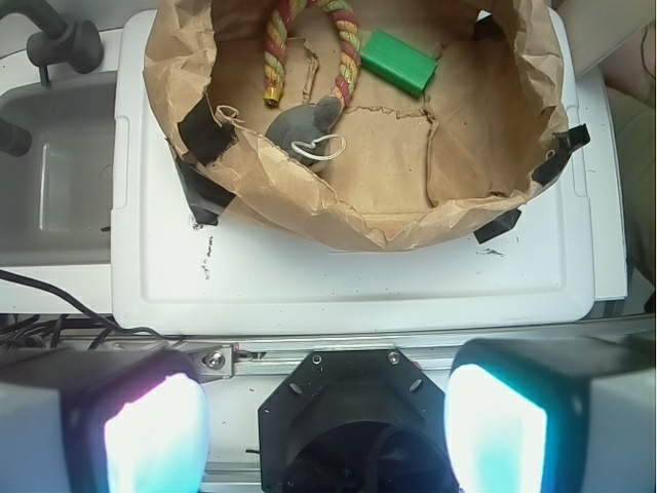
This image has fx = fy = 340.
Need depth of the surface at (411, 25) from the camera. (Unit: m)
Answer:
Approx. 0.289 m
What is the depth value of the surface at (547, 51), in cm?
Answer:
Approx. 19.1 cm
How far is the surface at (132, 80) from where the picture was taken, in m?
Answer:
Approx. 0.295 m
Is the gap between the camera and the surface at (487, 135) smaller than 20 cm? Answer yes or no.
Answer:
No
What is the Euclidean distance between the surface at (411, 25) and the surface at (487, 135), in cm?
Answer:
Approx. 11.9 cm
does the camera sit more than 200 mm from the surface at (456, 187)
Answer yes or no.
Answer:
Yes
